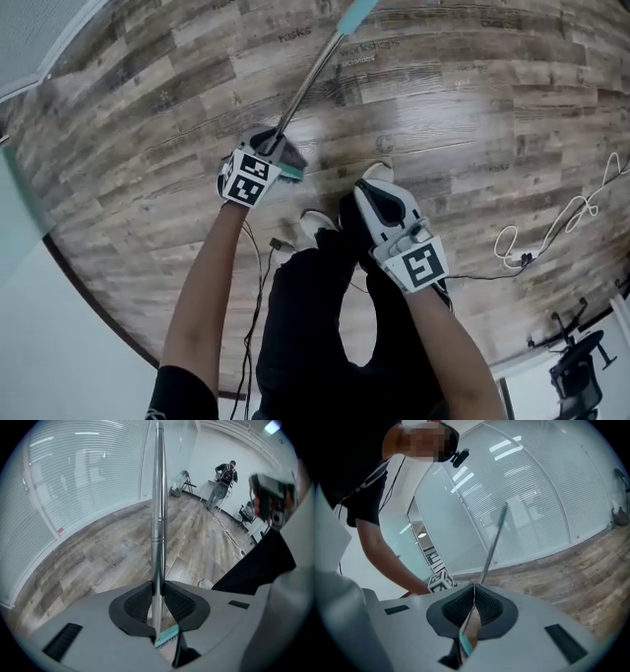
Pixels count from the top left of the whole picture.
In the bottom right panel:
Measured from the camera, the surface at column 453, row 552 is 1223 mm away.
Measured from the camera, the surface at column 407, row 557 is 1533 mm away.
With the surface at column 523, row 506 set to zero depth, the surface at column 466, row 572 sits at 566 mm.
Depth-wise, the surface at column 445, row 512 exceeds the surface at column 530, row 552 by 381 mm.
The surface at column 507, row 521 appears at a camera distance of 743 mm.
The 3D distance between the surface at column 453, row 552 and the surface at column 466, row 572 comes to 398 mm.
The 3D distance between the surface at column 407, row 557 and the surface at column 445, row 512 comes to 1574 mm.
